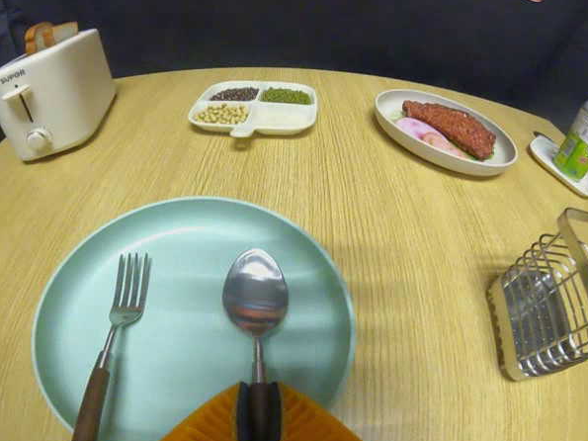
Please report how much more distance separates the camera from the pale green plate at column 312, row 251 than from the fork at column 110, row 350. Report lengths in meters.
0.060
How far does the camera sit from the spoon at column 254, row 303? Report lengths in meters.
0.185
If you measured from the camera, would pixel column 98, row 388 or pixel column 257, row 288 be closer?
pixel column 98, row 388
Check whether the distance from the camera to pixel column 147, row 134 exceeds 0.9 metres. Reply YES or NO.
NO
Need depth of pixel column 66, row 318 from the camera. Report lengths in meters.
0.169
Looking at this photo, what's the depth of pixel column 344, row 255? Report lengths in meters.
0.242
